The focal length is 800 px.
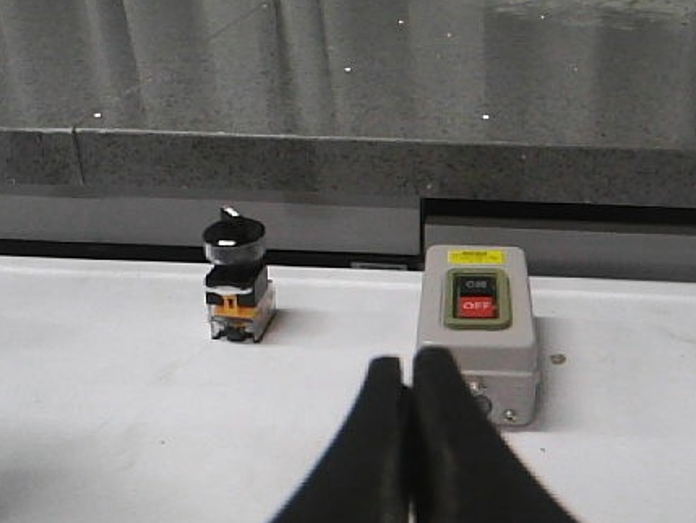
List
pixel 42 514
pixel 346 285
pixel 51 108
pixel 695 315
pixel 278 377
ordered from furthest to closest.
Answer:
pixel 51 108, pixel 346 285, pixel 695 315, pixel 278 377, pixel 42 514

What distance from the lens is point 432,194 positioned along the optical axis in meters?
0.50

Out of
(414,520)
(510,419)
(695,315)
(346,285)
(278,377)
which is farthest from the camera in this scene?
(346,285)

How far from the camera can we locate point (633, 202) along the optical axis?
479mm

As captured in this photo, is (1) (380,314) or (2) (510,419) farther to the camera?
(1) (380,314)

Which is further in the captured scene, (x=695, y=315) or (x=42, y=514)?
(x=695, y=315)

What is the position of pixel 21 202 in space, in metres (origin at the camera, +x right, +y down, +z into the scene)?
(-0.222, -0.041, 0.565)

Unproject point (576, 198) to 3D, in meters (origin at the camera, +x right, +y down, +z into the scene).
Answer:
(0.141, -0.038, 0.484)

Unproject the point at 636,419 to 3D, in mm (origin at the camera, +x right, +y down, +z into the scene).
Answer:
(144, 78, 398)

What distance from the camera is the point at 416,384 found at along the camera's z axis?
0.337ft

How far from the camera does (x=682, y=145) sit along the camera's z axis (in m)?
0.46

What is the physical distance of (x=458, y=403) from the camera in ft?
0.32

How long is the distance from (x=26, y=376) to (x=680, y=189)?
387 millimetres

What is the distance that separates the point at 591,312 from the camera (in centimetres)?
48.3

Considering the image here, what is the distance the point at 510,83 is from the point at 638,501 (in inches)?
13.43

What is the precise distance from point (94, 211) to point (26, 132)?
69mm

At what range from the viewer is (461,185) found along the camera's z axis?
0.49 m

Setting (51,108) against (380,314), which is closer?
(380,314)

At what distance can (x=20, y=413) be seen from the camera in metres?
0.43

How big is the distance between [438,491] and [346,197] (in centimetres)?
44.4

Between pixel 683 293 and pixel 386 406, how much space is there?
0.45 meters

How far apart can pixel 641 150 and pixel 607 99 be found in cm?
10.1

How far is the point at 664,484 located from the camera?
0.36 meters
